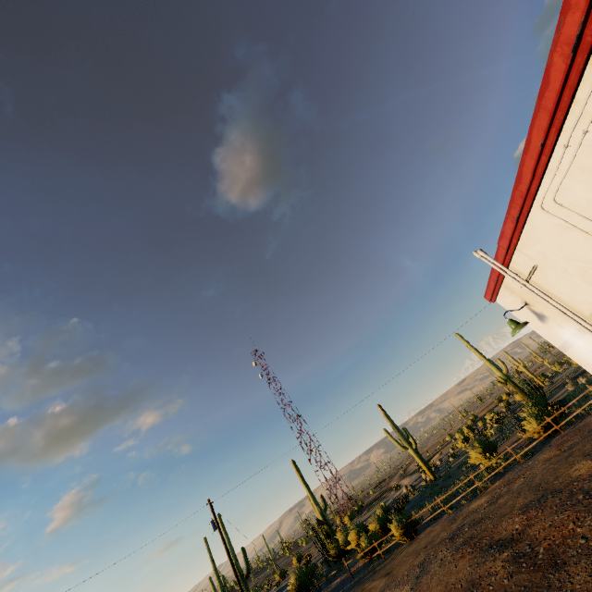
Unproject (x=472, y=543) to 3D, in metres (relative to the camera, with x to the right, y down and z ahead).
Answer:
(6.34, 8.91, 10.66)

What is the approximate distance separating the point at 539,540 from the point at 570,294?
24.8 feet

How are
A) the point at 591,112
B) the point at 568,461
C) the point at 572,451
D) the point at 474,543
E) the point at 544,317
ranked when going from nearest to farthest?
the point at 591,112, the point at 544,317, the point at 474,543, the point at 568,461, the point at 572,451

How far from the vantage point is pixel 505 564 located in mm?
7992

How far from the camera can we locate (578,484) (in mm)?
9102

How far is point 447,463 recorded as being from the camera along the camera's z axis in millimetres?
38000

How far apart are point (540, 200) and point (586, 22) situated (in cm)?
210

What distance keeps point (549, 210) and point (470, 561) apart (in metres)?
11.5

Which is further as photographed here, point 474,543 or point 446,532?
point 446,532

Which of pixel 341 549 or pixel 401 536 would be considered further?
pixel 341 549

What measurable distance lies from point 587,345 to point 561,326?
1.57 ft

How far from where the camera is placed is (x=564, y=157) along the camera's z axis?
307 centimetres

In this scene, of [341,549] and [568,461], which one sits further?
[341,549]

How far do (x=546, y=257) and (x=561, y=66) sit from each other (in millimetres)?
3019

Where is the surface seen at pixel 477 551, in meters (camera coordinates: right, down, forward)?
(5.98, 8.42, 9.74)

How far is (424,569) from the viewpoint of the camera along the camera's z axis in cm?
1175

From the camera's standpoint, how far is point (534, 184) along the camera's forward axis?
3.58 meters

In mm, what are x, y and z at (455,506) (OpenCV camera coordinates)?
(9130, 12042, 16938)

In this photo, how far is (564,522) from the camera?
7840mm

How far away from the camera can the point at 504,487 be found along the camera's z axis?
14031 millimetres

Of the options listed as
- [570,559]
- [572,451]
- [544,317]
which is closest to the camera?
[544,317]

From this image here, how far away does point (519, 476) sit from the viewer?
14.0 meters

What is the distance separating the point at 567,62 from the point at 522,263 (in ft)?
11.9
